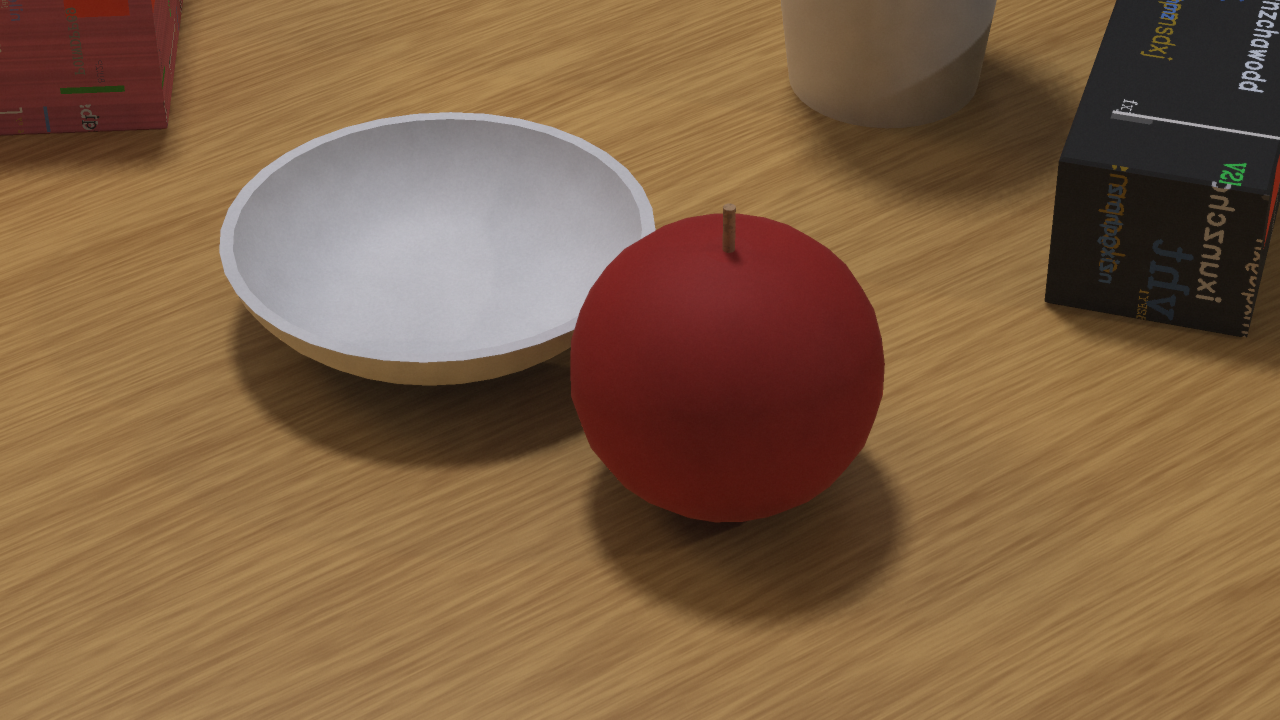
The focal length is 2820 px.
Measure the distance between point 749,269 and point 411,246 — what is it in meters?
0.127

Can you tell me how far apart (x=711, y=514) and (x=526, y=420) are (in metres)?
0.063

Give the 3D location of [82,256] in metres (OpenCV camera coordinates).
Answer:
(-0.131, -0.024, 0.662)

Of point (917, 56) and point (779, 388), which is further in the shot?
point (917, 56)

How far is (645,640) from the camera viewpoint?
0.557 m

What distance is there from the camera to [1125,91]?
642 millimetres

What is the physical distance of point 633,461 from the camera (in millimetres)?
560

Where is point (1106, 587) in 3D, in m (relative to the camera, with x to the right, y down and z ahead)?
(0.094, 0.046, 0.569)

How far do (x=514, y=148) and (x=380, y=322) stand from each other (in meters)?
0.060

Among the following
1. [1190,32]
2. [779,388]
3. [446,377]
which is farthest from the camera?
[1190,32]

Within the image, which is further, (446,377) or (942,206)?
(942,206)

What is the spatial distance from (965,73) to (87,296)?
0.222m

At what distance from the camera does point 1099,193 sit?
0.623 metres

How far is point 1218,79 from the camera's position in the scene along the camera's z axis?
646mm

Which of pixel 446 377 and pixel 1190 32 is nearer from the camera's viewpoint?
pixel 446 377

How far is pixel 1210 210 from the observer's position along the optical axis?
0.617 metres

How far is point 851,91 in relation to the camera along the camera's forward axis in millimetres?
698

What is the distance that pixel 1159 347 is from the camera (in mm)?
632

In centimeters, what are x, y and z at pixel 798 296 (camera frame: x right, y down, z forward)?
(3.1, -1.2, 55.4)

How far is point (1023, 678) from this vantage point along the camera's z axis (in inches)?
21.58

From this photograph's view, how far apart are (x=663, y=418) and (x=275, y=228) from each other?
137mm

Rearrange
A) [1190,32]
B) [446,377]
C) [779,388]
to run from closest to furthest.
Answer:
[779,388]
[446,377]
[1190,32]
